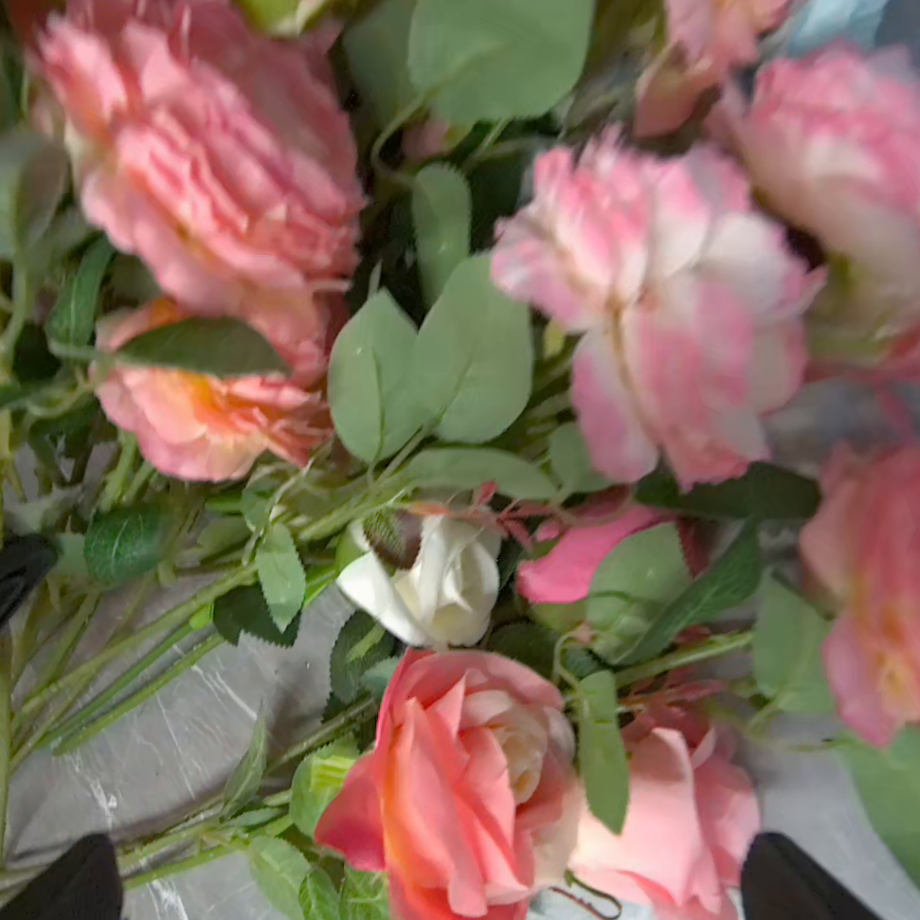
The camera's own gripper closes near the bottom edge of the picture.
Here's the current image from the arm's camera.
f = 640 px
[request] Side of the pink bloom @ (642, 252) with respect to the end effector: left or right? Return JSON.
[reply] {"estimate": "right"}
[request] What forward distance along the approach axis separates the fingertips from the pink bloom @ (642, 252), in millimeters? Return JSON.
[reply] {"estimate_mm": 63}
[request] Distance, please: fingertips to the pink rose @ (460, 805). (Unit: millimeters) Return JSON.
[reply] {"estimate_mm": 79}
